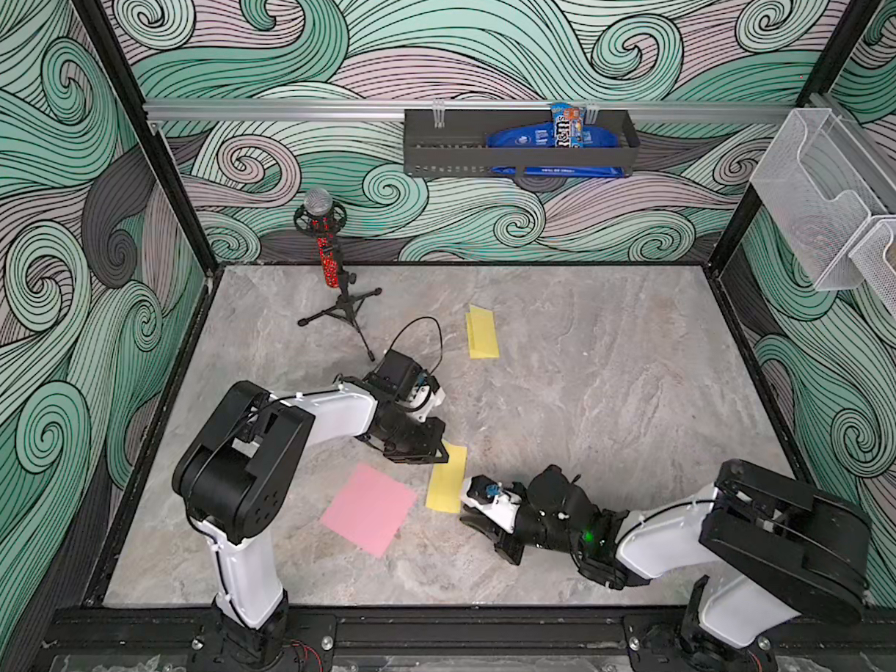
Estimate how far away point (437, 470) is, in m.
0.901
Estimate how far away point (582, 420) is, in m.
0.978
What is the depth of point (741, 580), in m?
0.558
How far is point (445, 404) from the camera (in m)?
0.999
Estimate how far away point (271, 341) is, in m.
1.101
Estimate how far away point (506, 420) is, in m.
0.983
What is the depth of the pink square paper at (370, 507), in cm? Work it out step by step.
Opposite edges: (339, 488), (402, 526)
Physical size ~ 12.4 cm
Size in pixels = sqrt((402 - 339)**2 + (526 - 488)**2) = 74 px
Focal length ~ 530 px
Depth = focal length * physical size / size in pixels = 530 * 12.4 / 74 = 88.8 cm
